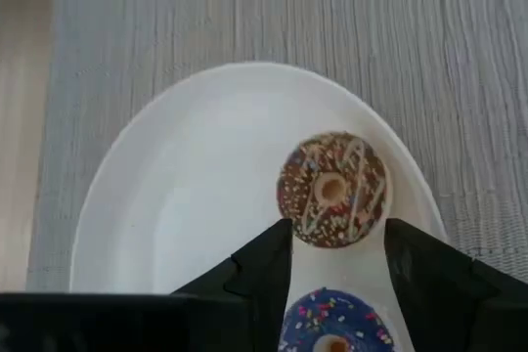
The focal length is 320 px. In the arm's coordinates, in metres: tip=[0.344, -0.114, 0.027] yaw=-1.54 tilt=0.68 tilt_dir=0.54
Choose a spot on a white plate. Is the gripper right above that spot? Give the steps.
White plate: pixel (182, 215)
Where the gripper would land: (337, 235)
Offset right in the picture: about -0.090 m
Offset up in the picture: about 0.014 m
Picture right, in the arm's axes = (cos(yaw), sin(yaw)) = (cos(-1.54), sin(-1.54)) = (0.031, -1.000)
Picture up, in the arm's axes = (-sin(yaw), cos(yaw)) = (1.000, 0.031)
Move = offset right * picture right + offset up * picture up = -0.090 * (0.031, -1.000) + 0.014 * (1.000, 0.031) = (0.011, 0.090) m
New position = tip + move = (0.344, -0.114) + (0.011, 0.090) = (0.355, -0.024) m
Length of the move = sqrt(0.011^2 + 0.090^2) = 0.091 m
Lined up (within 0.02 m)? 0.091 >= 0.02, so no
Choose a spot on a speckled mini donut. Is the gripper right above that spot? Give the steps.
Speckled mini donut: pixel (331, 191)
Where the gripper would land: (337, 235)
Offset right in the picture: about -0.001 m
Offset up in the picture: about 0.017 m
Picture right, in the arm's axes = (cos(yaw), sin(yaw)) = (cos(-1.54), sin(-1.54)) = (0.031, -1.000)
Picture up, in the arm's axes = (-sin(yaw), cos(yaw)) = (1.000, 0.031)
Move = offset right * picture right + offset up * picture up = -0.001 * (0.031, -1.000) + 0.017 * (1.000, 0.031) = (0.017, 0.002) m
New position = tip + move = (0.344, -0.114) + (0.017, 0.002) = (0.361, -0.112) m
Length of the move = sqrt(0.017^2 + 0.002^2) = 0.017 m
Lined up (within 0.02 m)? 0.017 < 0.02, so yes
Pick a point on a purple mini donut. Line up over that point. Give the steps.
Purple mini donut: pixel (329, 328)
Where the gripper would land: (337, 235)
Offset right in the picture: about -0.004 m
Offset up in the picture: about -0.032 m
Picture right, in the arm's axes = (cos(yaw), sin(yaw)) = (cos(-1.54), sin(-1.54)) = (0.031, -1.000)
Picture up, in the arm's axes = (-sin(yaw), cos(yaw)) = (1.000, 0.031)
Move = offset right * picture right + offset up * picture up = -0.004 * (0.031, -1.000) + (-0.032) * (1.000, 0.031) = (-0.032, 0.003) m
New position = tip + move = (0.344, -0.114) + (-0.032, 0.003) = (0.312, -0.111) m
Length of the move = sqrt((-0.032)^2 + 0.003^2) = 0.032 m
Lined up to begin with (within 0.02 m)? 0.032 >= 0.02, so no
